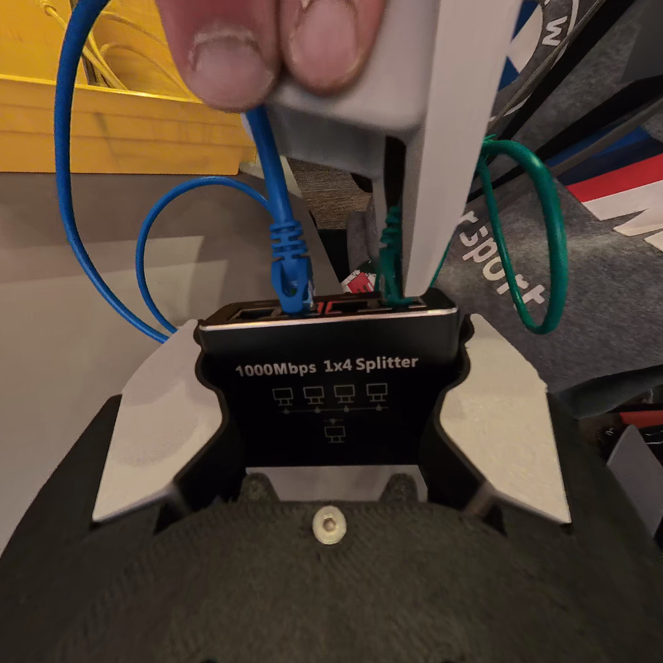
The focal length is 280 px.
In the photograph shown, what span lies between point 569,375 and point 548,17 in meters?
0.29

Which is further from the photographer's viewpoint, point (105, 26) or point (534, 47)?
point (105, 26)

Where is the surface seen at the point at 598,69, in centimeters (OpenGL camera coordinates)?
(18.2, 17.8, -18.9)

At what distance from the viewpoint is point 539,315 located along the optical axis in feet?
0.80

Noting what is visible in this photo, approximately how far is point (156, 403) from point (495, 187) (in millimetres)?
308

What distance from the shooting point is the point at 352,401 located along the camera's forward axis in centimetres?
9.5

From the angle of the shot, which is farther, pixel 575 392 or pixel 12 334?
pixel 575 392

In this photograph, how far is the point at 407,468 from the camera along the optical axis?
13.44 inches

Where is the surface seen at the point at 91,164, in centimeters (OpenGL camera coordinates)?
(-25.7, 18.0, -29.9)

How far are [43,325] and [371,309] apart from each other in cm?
32.2

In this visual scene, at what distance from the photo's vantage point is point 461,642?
0.04 m

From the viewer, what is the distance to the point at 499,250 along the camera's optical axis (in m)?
0.20

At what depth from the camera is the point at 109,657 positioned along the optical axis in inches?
1.43

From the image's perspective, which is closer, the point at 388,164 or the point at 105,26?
the point at 388,164

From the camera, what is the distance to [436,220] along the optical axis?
0.226ft

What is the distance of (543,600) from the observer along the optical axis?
0.04 m

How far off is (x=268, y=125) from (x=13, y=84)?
291 mm

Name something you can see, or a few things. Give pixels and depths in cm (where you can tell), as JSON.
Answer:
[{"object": "green ethernet cord", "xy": [389, 258]}, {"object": "black four-port switch", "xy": [328, 394], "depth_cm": 9.4}, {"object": "blue ethernet cord", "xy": [287, 258]}, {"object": "grey table", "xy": [54, 287], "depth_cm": 26.6}, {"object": "yellow bin", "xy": [107, 125], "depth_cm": 26.6}]
